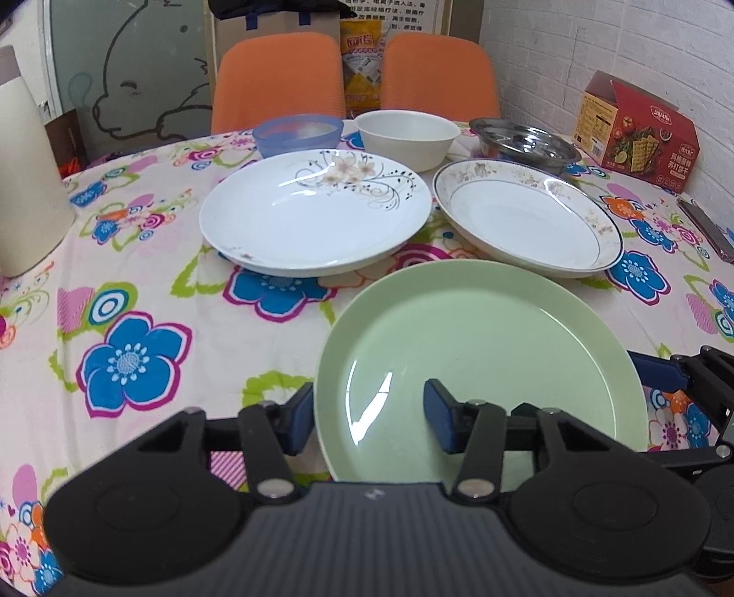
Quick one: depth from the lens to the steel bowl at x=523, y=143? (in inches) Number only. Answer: 14.9
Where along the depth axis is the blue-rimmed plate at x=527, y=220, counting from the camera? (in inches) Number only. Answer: 11.5
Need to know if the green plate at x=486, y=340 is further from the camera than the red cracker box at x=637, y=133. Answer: no
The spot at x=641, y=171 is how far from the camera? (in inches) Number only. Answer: 16.9
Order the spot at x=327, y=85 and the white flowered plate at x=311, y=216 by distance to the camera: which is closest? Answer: white flowered plate at x=311, y=216
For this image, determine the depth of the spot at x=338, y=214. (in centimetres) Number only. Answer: 27.6
